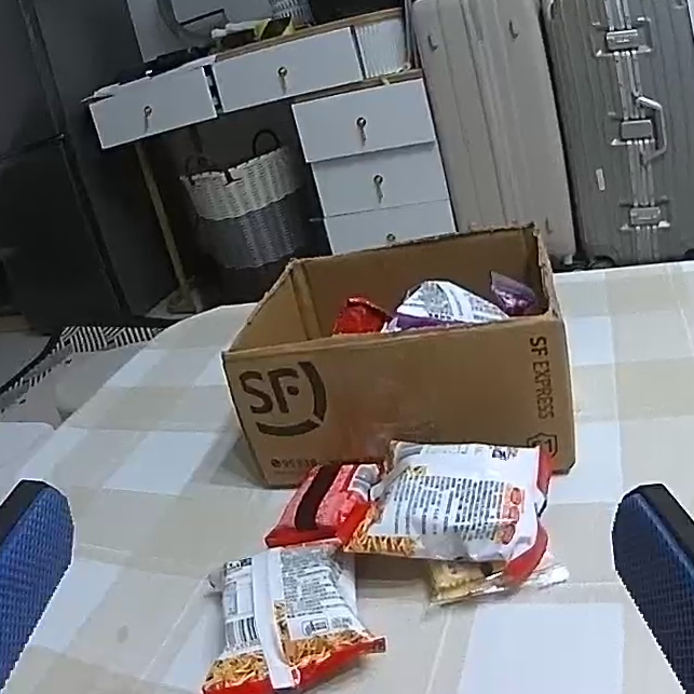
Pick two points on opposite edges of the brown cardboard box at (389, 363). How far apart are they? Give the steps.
Physical size: about 18.9 cm
Opposite edges: (228, 379), (567, 347)
Size in pixels = sqrt((567 - 228)^2 + (379 - 347)^2) = 341 px
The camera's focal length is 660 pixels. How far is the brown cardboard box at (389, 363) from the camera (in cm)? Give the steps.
Depth = focal length * physical size / size in pixels = 660 * 18.9 / 341 = 36.6 cm
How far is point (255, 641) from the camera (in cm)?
26.0
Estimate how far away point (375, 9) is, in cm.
162.2
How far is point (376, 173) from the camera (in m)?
1.72
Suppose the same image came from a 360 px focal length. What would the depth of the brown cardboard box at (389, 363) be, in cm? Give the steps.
Depth = focal length * physical size / size in pixels = 360 * 18.9 / 341 = 20.0 cm
